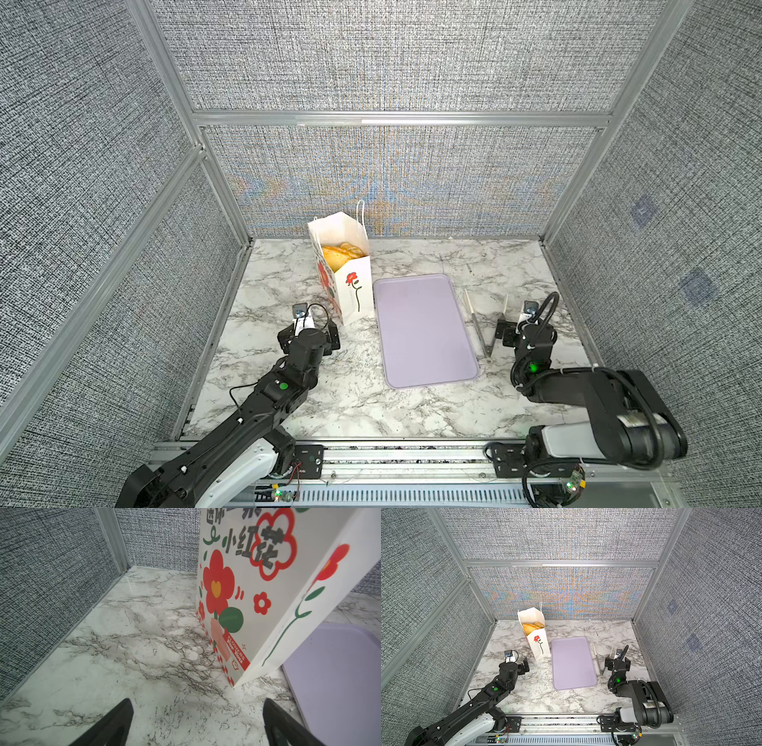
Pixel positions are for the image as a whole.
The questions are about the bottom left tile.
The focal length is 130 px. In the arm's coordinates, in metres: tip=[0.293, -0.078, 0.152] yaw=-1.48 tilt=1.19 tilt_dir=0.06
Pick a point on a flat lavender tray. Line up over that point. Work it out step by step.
Flat lavender tray: at (339, 683)
Spot straight below the gripper: (189, 733)
Gap right in the image ≈ 0.295 m
Gap up in the image ≈ 0.072 m
Image right, in the arm's axes = (cos(yaw), sin(yaw)) = (cos(-1.48), sin(-1.48)) = (0.091, -0.996)
Image up, in the arm's axes = (-sin(yaw), cos(yaw)) = (0.996, 0.091)
Move = gap right × image right + gap up × image up = 0.295 × (0.091, -0.996) + 0.072 × (0.996, 0.091) = (0.099, -0.287) m
Target = tip + move = (0.293, -0.078) + (0.099, -0.287) = (0.392, -0.365) m
Distance to move = √(0.099² + (-0.287)²) = 0.304 m
Lined up already (within 0.02 m)? 0.304 ≥ 0.02, so no
